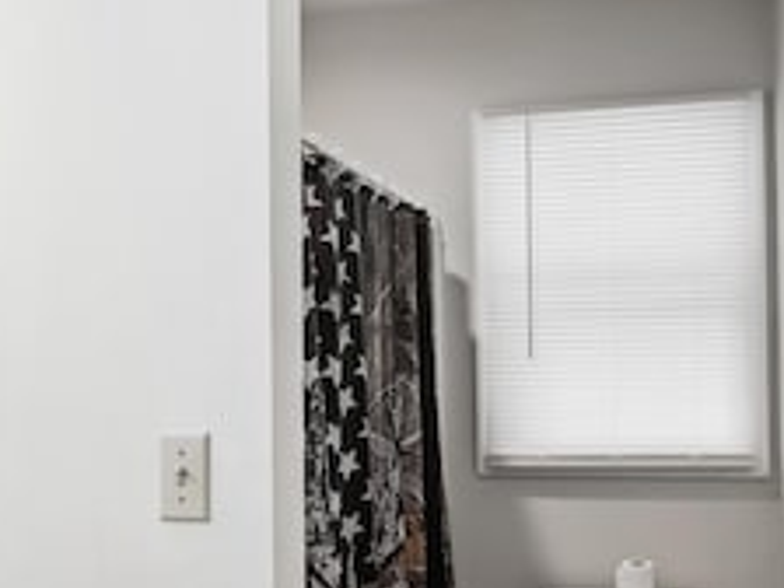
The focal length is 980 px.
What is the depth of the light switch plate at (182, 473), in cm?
127.9
